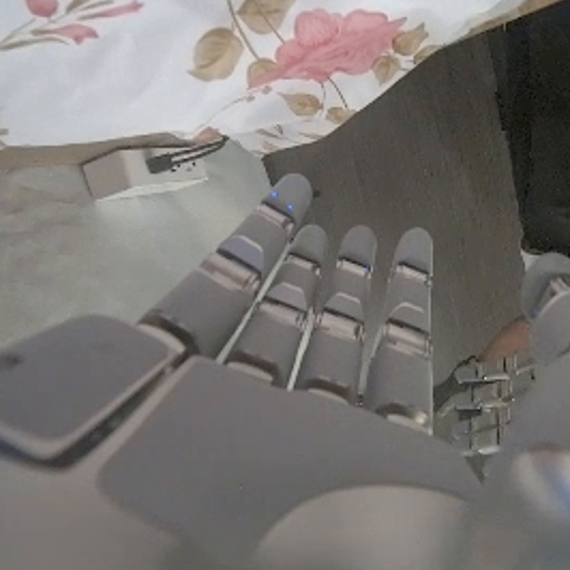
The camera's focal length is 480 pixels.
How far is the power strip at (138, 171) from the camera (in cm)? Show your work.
Real size ≈ 14.3 cm
Edge pixels: (85, 177), (202, 165)
Size in pixels = √((202 − 85)² + (177 − 165)²) = 118 px
Depth = focal length × real size / size in pixels = 480 × 14.3 / 118 = 58.2 cm
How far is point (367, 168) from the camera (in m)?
1.806
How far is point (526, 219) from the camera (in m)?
0.931
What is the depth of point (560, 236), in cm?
87.9
